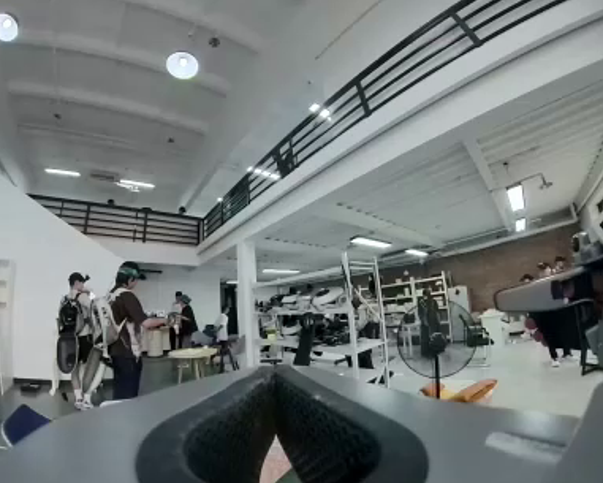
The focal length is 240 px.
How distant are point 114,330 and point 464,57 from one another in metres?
3.78

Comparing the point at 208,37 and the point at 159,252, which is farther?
the point at 159,252

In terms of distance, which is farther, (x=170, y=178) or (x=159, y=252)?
(x=170, y=178)

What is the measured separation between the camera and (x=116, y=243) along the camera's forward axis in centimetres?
445.5

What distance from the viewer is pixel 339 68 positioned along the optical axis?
128.50 inches

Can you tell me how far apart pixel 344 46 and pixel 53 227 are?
5400mm

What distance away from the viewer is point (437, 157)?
8.484 feet

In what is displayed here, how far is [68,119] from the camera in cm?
422.3

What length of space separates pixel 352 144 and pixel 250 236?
2.18m

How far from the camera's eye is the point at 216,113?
569.8 cm

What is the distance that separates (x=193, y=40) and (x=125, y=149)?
4129 mm

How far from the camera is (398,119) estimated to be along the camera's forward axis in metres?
1.95

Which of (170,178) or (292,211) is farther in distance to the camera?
(170,178)

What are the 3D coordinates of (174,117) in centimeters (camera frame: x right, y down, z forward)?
(-330.5, -334.6, 547.2)

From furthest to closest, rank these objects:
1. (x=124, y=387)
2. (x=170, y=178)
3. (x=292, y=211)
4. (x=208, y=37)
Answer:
(x=170, y=178) > (x=208, y=37) > (x=292, y=211) > (x=124, y=387)

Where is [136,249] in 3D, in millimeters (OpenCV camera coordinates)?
(-3734, 164, 4714)

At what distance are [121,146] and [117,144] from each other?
0.12 meters

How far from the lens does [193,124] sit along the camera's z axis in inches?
229.05

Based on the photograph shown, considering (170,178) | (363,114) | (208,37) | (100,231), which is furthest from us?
(170,178)

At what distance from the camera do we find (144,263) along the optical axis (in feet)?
17.06

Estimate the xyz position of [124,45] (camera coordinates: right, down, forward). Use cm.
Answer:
(-345.4, -405.6, 328.0)

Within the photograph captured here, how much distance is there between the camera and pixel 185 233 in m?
5.75

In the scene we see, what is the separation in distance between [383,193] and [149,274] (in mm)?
5619
